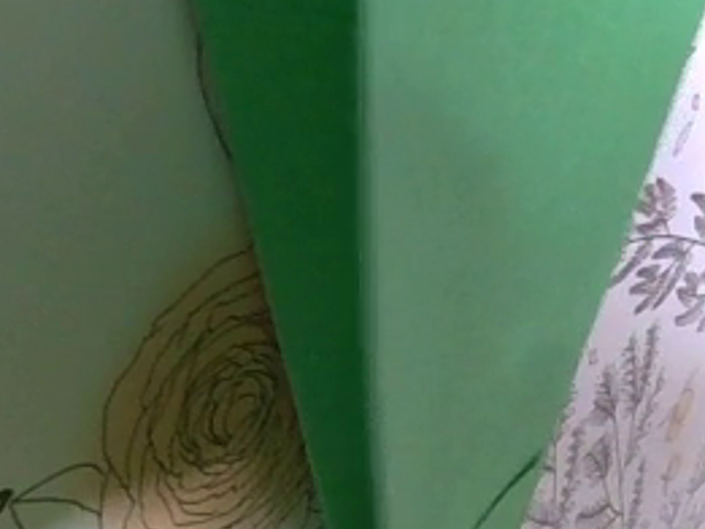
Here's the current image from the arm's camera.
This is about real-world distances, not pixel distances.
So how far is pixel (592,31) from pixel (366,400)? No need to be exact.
5 centimeters
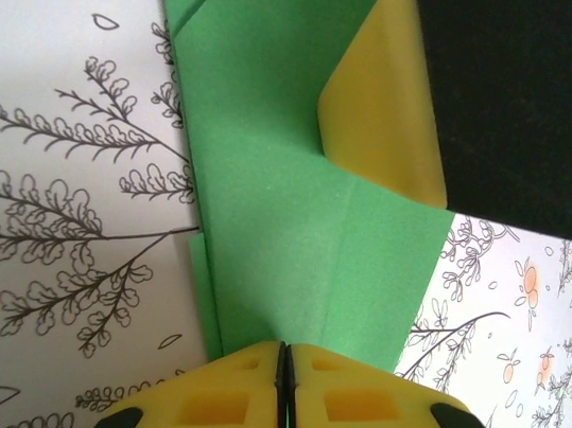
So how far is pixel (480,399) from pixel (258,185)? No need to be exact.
13 centimeters
